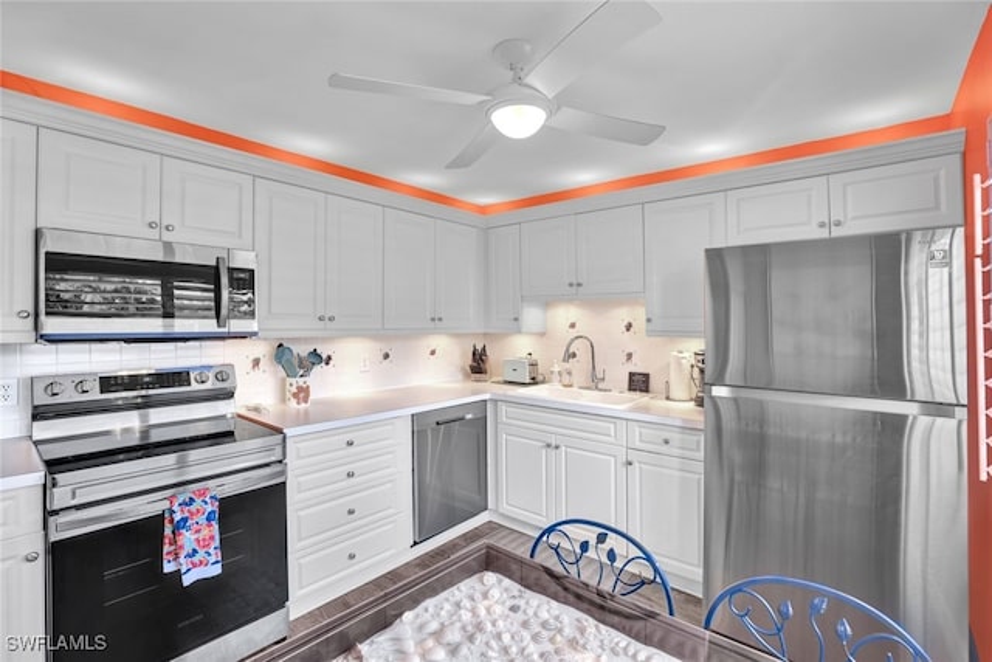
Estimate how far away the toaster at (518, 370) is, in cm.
379.1
